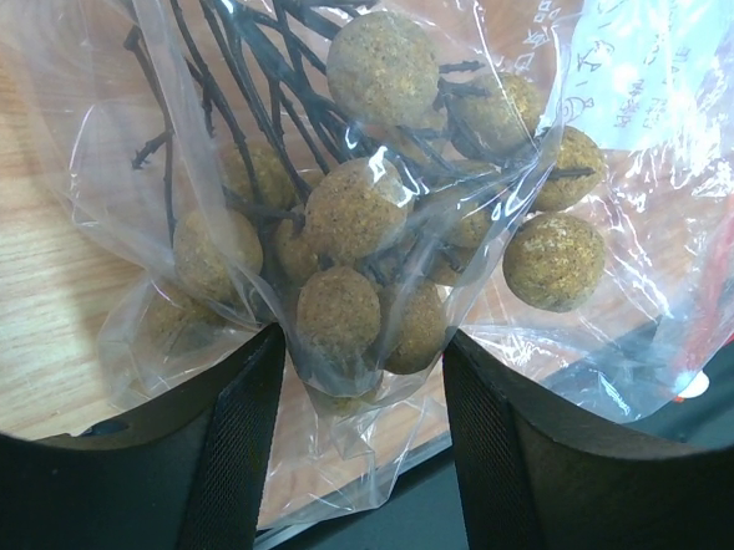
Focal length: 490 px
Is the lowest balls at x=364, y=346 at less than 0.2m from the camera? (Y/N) Y
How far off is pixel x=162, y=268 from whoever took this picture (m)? ~0.141m
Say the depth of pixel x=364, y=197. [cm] ~11.2cm
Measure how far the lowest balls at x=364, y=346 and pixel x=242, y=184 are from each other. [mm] ~54mm
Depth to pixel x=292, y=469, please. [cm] ~16.7cm
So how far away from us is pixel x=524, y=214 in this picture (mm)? ~135mm
